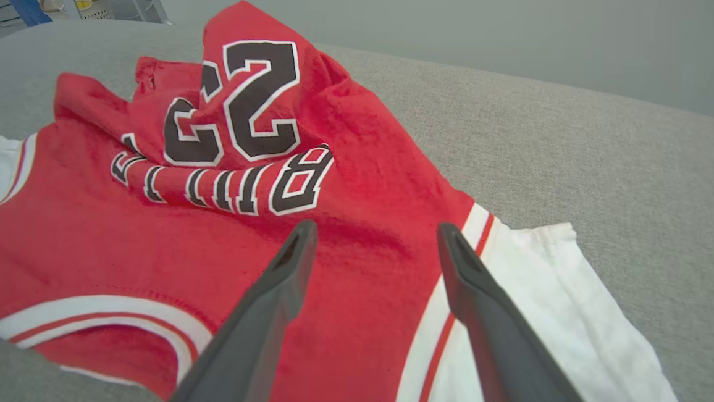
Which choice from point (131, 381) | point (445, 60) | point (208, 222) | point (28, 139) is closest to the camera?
point (131, 381)

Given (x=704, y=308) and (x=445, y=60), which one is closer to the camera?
(x=704, y=308)

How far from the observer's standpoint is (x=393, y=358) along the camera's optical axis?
14.1cm

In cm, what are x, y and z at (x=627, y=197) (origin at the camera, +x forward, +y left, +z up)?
(20.0, -18.7, 0.3)

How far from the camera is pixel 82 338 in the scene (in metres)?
0.146

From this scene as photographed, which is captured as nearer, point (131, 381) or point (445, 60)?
point (131, 381)

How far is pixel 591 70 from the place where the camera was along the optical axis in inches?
17.77

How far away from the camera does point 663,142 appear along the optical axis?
0.243 metres

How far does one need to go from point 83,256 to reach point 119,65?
0.834ft

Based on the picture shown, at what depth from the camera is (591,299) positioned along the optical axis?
15.0cm

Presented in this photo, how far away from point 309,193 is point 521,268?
0.402 feet

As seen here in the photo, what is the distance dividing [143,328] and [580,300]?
21.9 centimetres

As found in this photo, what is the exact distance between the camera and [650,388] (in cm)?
12.9

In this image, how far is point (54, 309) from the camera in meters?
0.151

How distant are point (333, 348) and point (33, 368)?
15.4cm

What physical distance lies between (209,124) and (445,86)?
0.721 feet

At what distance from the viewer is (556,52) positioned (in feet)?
1.489

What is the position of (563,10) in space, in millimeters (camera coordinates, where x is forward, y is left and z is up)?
(413, -293, 270)

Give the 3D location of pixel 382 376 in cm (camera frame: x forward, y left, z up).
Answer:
(13.7, -1.2, -8.0)

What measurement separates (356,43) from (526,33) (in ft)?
0.955

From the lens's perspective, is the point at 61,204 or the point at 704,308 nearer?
the point at 704,308

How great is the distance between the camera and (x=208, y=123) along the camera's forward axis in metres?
0.183

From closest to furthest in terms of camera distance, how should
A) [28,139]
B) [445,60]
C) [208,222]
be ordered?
[208,222]
[28,139]
[445,60]
